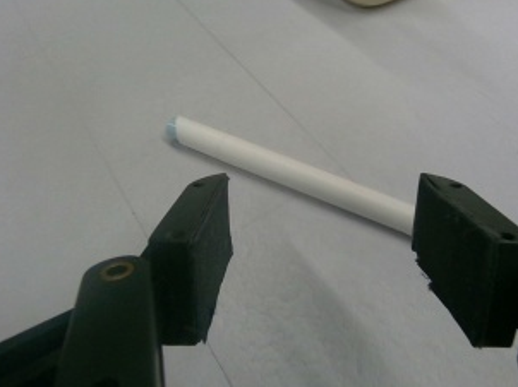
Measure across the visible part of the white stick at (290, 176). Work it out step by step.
Real span ~ 1.2 cm
Edge pixels: (287, 186), (297, 161)
Span in pixels = sqrt((297 - 287)**2 + (186 - 161)**2) = 27 px
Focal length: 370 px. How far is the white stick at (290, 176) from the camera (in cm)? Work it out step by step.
Distance from the camera = focal length * real span / span in pixels = 370 * 1.2 / 27 = 16.4 cm
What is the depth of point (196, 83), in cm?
20.9
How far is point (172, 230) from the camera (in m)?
0.073
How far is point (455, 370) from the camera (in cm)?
13.5
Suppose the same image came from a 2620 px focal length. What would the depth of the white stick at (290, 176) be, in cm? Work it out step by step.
Distance from the camera = focal length * real span / span in pixels = 2620 * 1.2 / 27 = 116.4 cm
